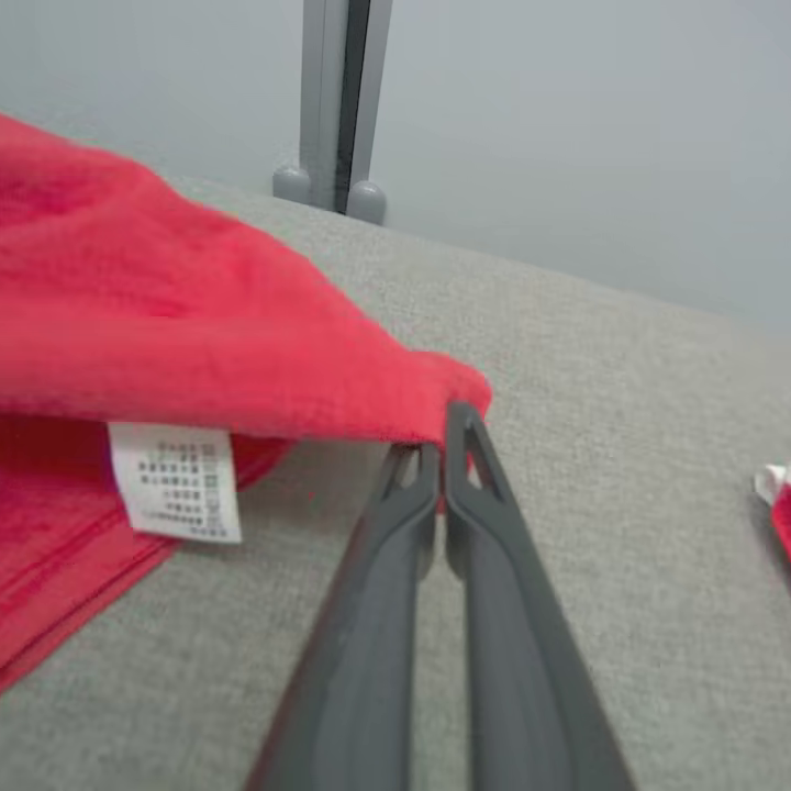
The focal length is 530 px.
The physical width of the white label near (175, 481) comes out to 2.7 centimeters.
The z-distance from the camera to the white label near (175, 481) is 11.2 centimeters.
